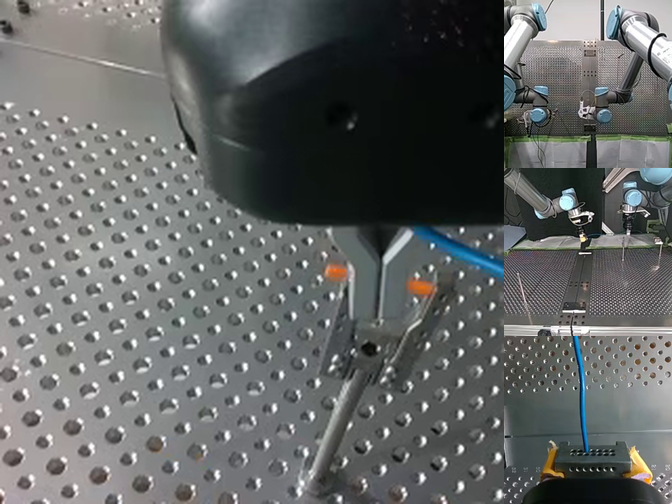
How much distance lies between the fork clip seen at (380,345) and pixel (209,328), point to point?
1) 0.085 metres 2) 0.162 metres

2

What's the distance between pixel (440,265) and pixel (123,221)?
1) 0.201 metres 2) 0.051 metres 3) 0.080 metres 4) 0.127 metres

1

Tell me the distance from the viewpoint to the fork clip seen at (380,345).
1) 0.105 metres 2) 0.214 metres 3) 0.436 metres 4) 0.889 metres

2

